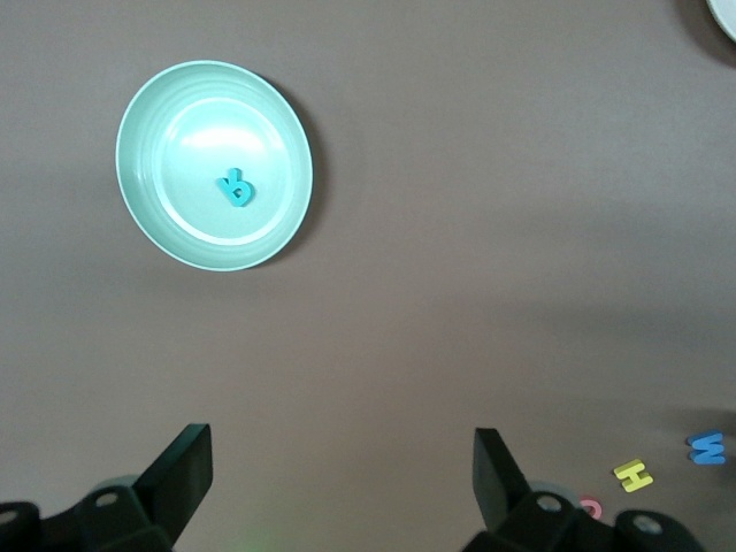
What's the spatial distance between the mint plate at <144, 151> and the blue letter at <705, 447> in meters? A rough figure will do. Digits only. 0.67
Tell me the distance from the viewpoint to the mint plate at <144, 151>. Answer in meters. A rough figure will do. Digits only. 0.44
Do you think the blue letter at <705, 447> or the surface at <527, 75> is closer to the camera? surface at <527, 75>
